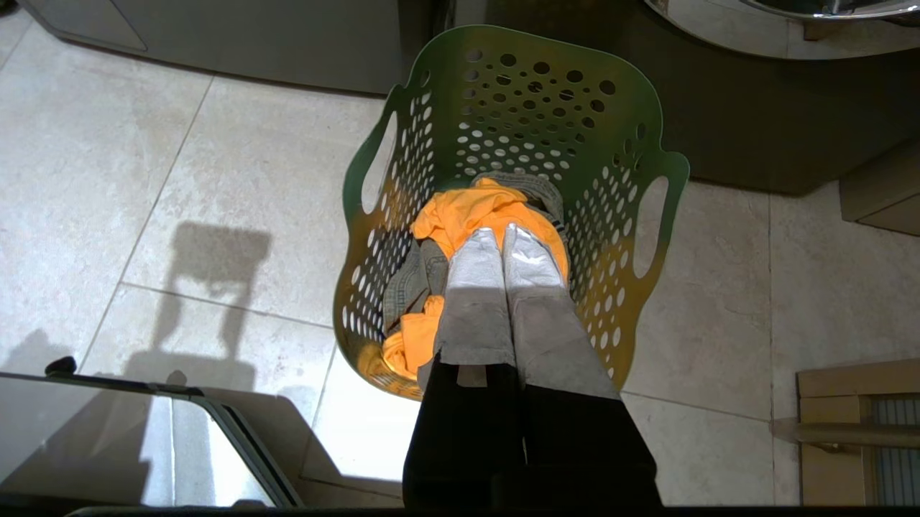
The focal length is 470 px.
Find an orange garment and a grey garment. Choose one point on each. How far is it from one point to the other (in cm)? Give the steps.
Orange garment: at (410, 343), depth ≈ 58.4 cm
Grey garment: at (417, 282), depth ≈ 62.3 cm
Gap in the image plane ≈ 7.5 cm
Depth gap = 62.3 - 58.4 = 3.9 cm
Total distance = √(gap in the image plane² + depth gap²) = √(7.5² + 3.9²) = 8.5 cm
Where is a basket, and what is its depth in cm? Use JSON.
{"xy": [522, 103], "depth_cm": 62.4}
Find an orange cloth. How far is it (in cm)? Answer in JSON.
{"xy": [461, 210], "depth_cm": 65.6}
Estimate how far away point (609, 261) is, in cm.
53.8
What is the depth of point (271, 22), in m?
0.708
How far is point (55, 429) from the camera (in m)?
0.411
